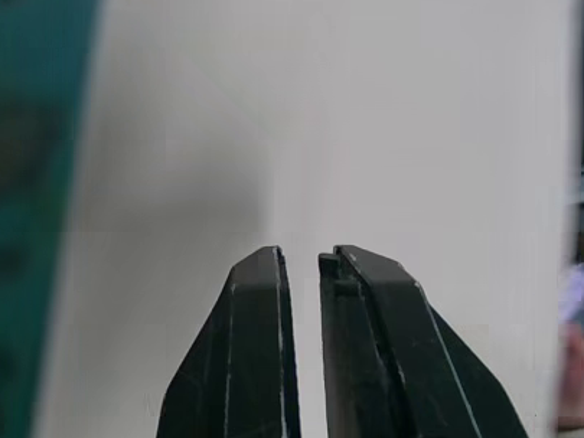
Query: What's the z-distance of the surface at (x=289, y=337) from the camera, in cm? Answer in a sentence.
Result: Relative to the camera, the surface at (x=289, y=337) sits at a depth of 6.8 centimetres.
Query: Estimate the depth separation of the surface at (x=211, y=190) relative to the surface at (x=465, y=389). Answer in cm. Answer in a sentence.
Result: With the surface at (x=465, y=389) set to zero depth, the surface at (x=211, y=190) sits at 4.4 centimetres.
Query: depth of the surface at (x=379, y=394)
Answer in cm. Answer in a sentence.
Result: Measured from the camera, the surface at (x=379, y=394) is 6.4 centimetres away.
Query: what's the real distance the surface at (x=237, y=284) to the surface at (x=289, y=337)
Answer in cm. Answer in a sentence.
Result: The direct distance between the surface at (x=237, y=284) and the surface at (x=289, y=337) works out to 1.1 centimetres.
